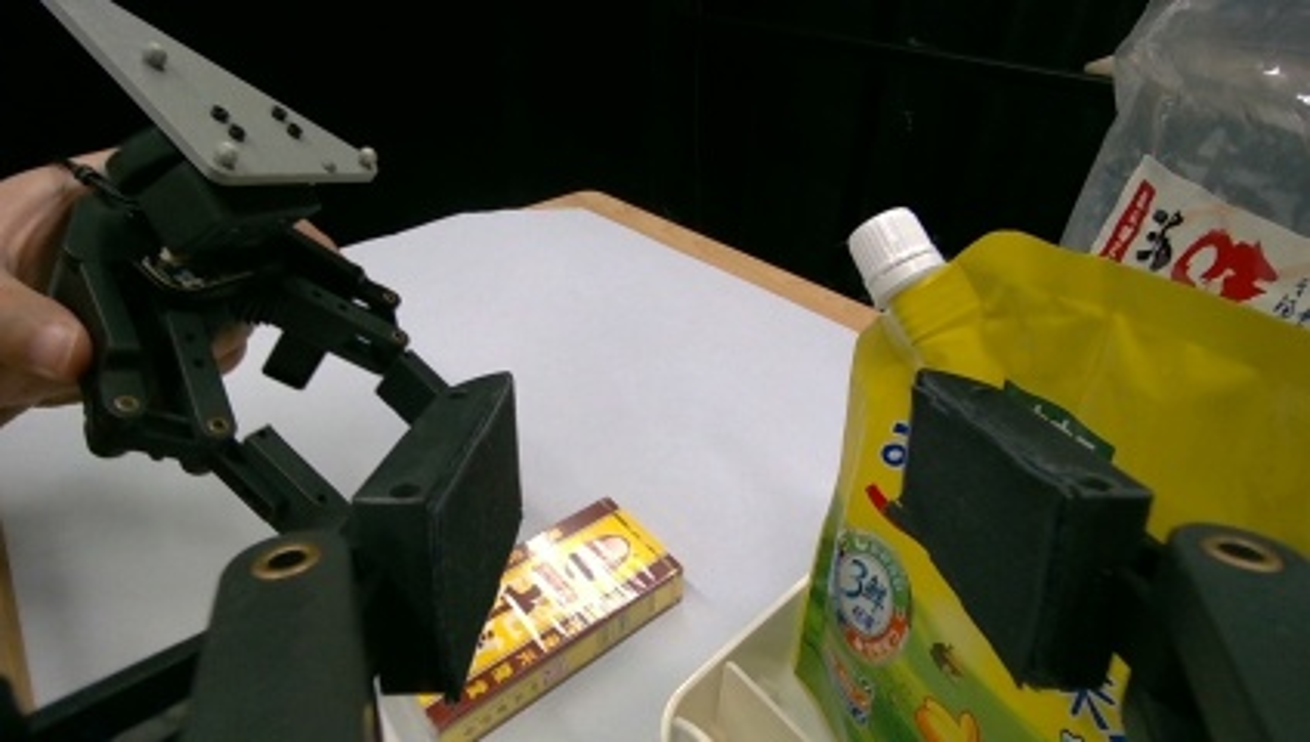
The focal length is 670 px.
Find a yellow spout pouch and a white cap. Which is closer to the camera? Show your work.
Yellow spout pouch: at (1163, 372), depth ≈ 12.6 cm
White cap: at (894, 251), depth ≈ 18.0 cm
Comparison: 12.6 < 18.0
Closer: yellow spout pouch
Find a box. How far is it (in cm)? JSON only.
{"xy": [594, 573], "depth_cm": 30.1}
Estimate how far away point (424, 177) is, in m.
1.305
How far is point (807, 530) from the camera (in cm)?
35.7
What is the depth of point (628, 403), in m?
0.444
